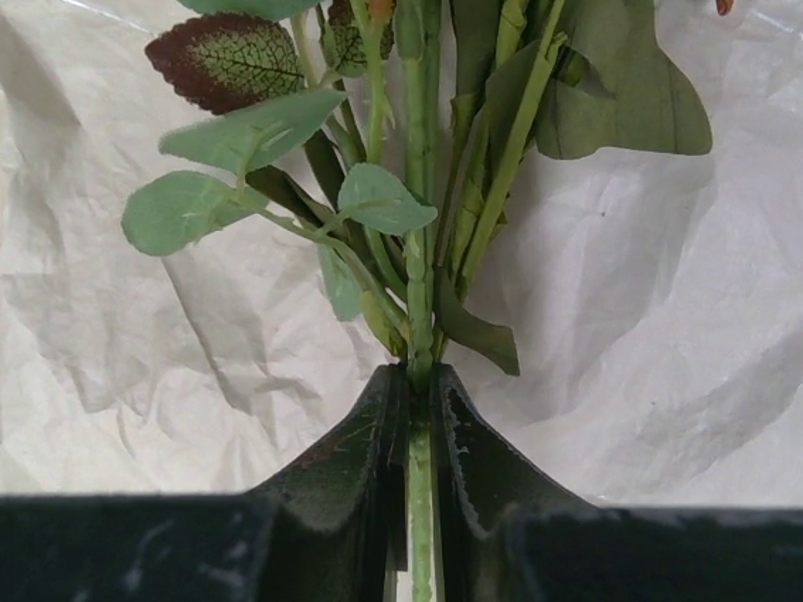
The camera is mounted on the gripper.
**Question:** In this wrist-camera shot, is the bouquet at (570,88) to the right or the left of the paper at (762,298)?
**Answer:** Left.

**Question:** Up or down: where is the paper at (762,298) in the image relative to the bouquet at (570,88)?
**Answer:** Down.

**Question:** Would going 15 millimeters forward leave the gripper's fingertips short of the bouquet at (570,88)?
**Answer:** Yes.

